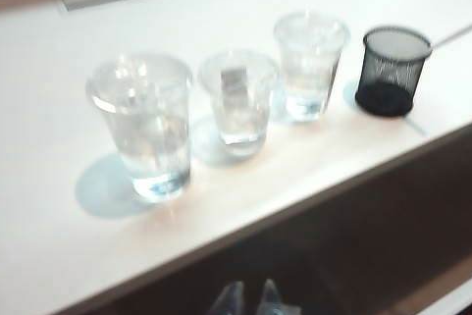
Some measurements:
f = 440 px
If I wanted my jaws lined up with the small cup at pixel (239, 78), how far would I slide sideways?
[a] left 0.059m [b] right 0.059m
[a]
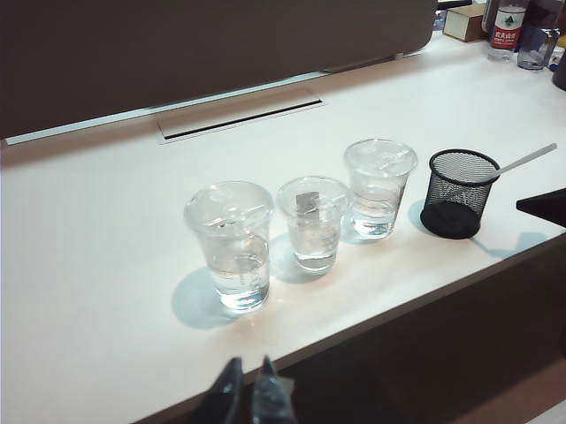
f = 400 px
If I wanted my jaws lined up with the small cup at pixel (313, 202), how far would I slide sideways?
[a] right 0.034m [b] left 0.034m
[a]
